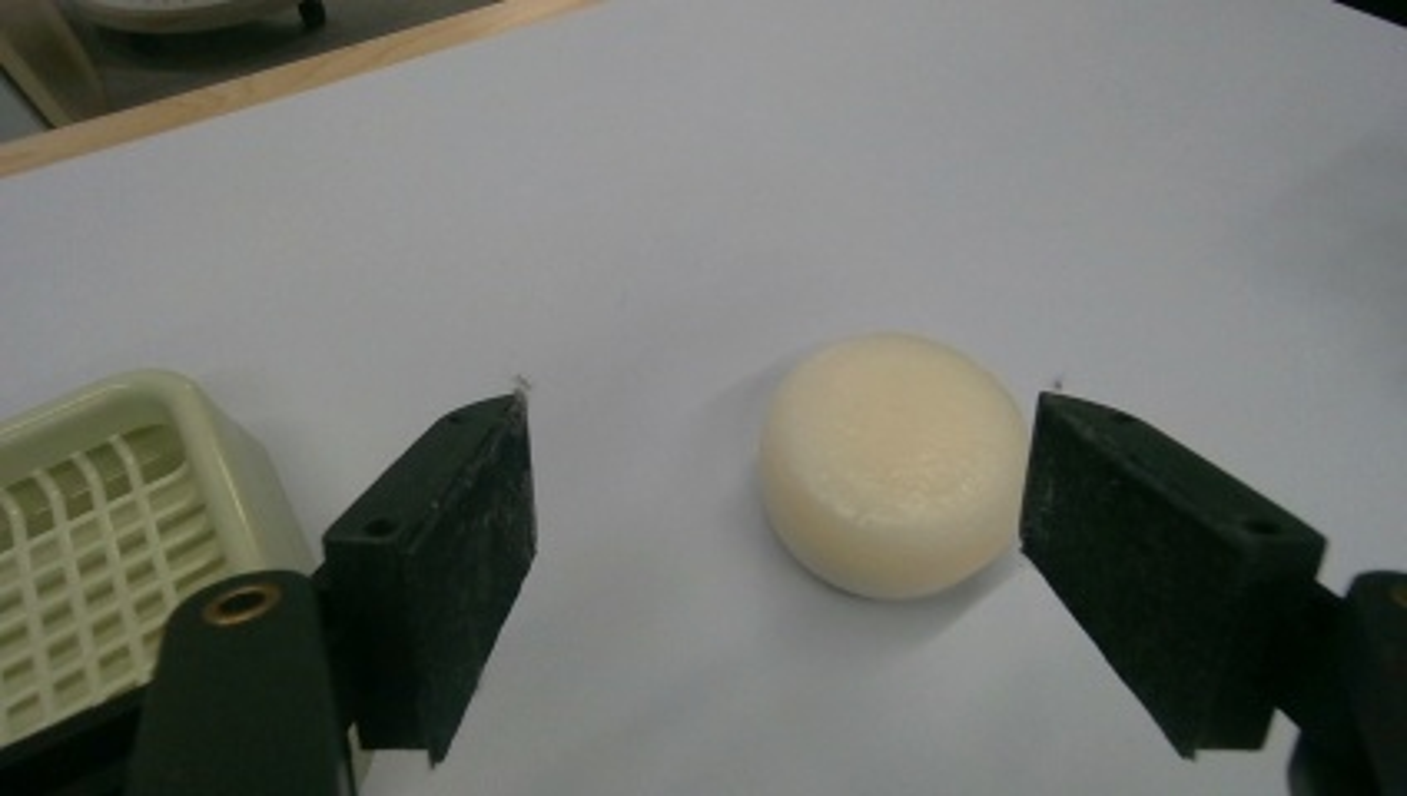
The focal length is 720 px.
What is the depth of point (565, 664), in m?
0.170
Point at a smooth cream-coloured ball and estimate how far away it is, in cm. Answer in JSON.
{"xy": [897, 429], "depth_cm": 16.7}
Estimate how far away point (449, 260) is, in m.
0.256
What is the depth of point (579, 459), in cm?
20.5
